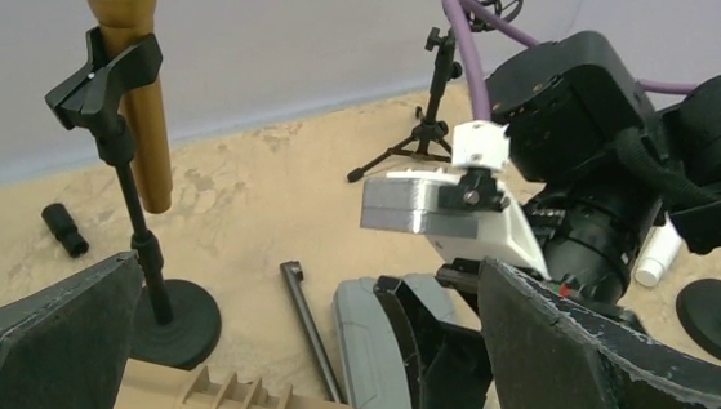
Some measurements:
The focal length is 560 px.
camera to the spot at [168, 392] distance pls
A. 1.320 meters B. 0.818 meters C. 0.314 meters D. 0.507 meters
C
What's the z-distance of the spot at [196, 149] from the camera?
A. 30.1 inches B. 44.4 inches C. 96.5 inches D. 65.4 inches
A
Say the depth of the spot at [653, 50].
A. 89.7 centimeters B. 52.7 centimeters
A
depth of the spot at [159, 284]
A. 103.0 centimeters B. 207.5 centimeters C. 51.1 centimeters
C
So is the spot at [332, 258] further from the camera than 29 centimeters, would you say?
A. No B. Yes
B
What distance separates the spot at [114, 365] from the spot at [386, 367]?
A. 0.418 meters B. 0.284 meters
A
